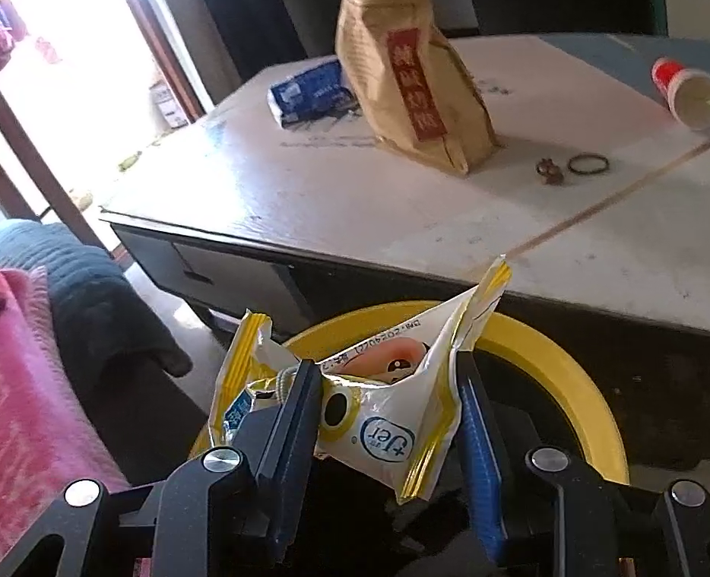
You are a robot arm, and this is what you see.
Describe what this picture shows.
A black gripper holds a crumpled white and yellow wrapper over a yellow-rimmed bin, beside a table with a brown paper bag, a blue packet and a few other small items on it.

What's the z-distance of the tipped red cup at <687, 91> from the camera (centimeters)? Digits only.
43.8

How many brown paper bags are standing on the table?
Just one

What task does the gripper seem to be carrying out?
It seems to be dropping a crumpled wrapper into a bin.

